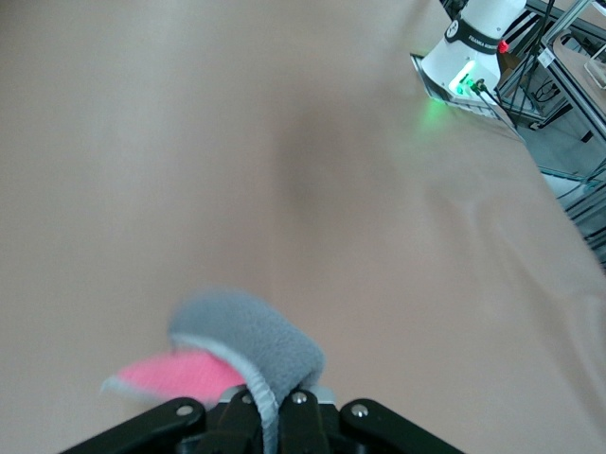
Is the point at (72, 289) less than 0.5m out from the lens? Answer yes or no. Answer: yes
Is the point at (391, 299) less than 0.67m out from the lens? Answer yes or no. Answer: yes
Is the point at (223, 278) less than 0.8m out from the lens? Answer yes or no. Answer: yes
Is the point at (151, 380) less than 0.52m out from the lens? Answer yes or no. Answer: yes
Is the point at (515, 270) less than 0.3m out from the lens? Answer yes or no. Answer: no
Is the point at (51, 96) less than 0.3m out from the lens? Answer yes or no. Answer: no
